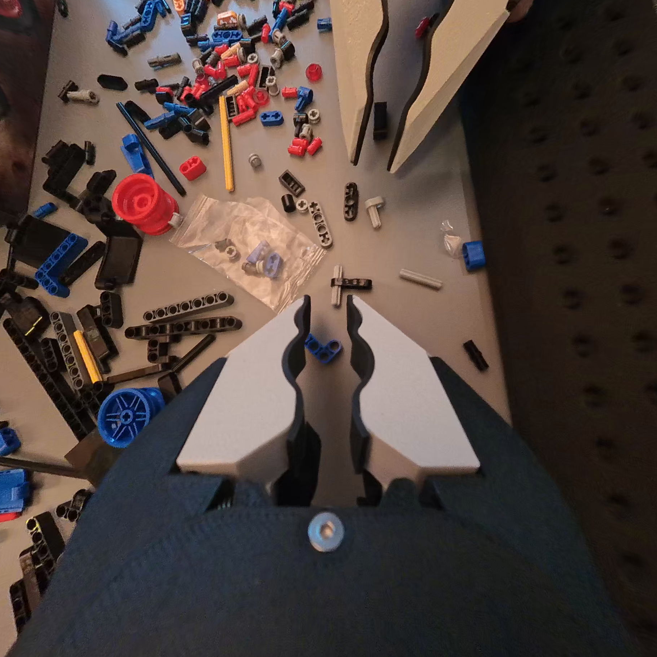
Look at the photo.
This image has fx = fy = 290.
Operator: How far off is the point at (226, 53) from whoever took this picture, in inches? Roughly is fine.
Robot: 8
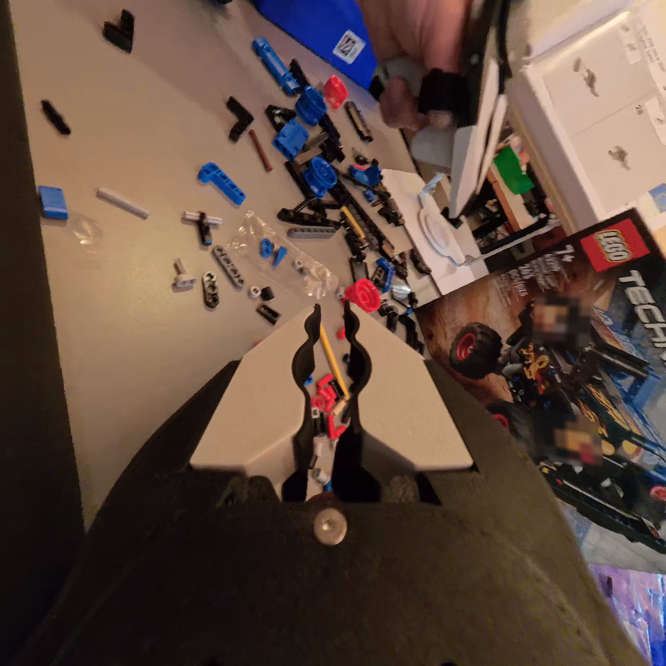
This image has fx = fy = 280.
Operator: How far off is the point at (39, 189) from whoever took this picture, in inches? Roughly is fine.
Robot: 5
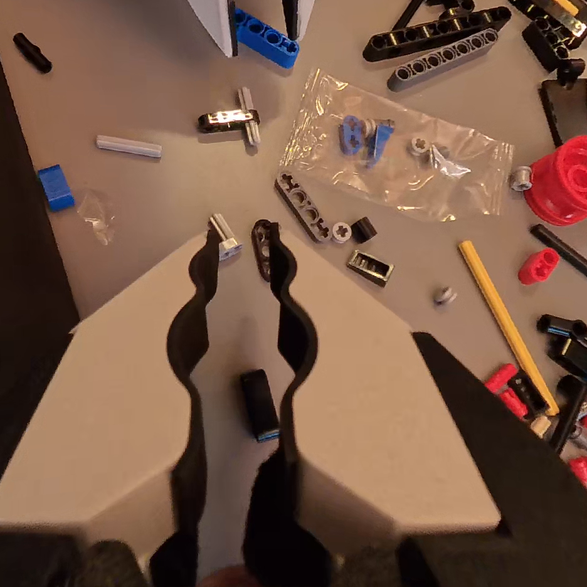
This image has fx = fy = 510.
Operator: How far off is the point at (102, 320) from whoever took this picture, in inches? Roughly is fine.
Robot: 4
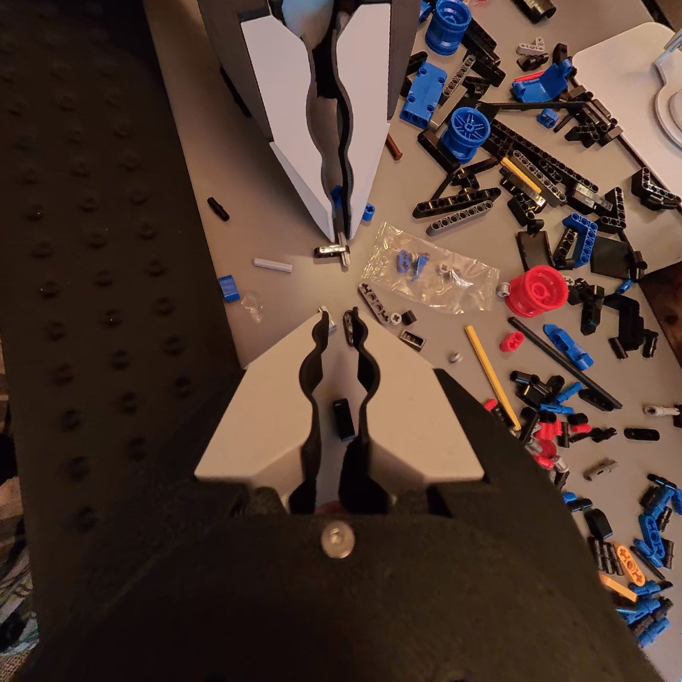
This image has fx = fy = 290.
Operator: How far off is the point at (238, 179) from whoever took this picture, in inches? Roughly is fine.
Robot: 7
